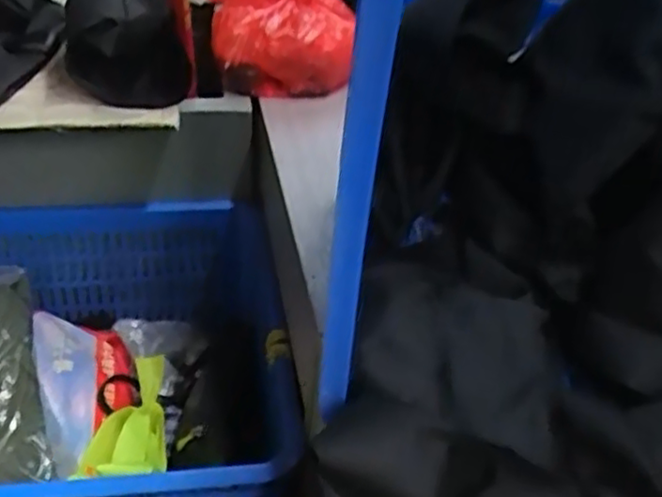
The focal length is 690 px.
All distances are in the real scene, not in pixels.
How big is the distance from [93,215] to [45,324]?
15.8 centimetres

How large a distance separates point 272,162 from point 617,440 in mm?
451

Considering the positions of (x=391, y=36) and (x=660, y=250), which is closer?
(x=391, y=36)

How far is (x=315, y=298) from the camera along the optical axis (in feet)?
1.934

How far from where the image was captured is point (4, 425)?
2.438ft

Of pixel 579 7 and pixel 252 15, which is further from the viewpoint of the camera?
pixel 252 15

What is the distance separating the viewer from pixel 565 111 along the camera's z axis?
49.1 cm

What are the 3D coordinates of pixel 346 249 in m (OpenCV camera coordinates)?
(0.009, 0.000, 0.418)

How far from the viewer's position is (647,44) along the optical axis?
460 mm

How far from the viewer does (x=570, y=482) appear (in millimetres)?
421

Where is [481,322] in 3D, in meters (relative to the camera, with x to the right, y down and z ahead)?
(0.106, 0.052, 0.504)

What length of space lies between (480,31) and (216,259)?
0.507 m

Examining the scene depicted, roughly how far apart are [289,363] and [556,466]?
320 mm

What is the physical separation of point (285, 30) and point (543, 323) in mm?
494

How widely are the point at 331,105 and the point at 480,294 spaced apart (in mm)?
383

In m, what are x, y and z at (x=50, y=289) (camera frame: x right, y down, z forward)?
(-0.382, 0.056, 0.925)

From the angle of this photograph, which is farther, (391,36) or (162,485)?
(162,485)

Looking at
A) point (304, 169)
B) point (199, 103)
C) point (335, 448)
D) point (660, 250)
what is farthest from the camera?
point (199, 103)

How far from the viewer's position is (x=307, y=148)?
0.754m

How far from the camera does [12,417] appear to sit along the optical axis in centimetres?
74.5

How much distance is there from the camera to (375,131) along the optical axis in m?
0.378

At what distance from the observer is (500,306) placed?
1.671ft

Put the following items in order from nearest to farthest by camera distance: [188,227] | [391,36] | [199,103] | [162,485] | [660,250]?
[391,36] → [660,250] → [162,485] → [199,103] → [188,227]
